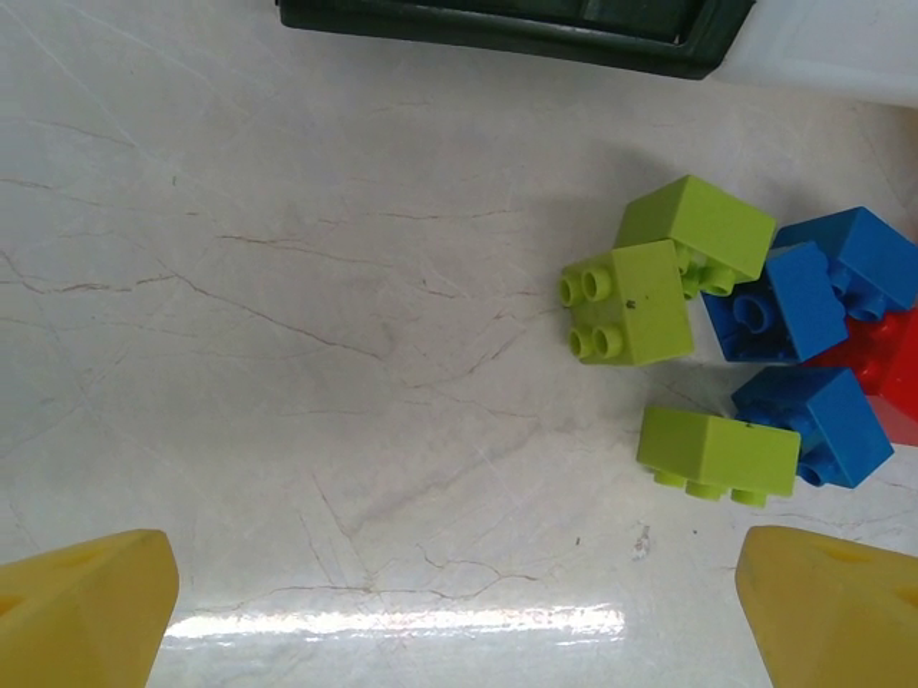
From the wrist cam's point of view, where is the lime green plastic brick at (623, 294) relative to the gripper's aim, horizontally and vertically? [mm] -> 45 millimetres to the right, 20 millimetres up
So is the lime green lego at (722, 235) left of the fingers, or right of them? -> right
If I'm the end effector, what's the offset to the blue lego at (871, 258) from my fingertips? [mm] -> 127 millimetres to the right, 22 millimetres up, 95 millimetres forward
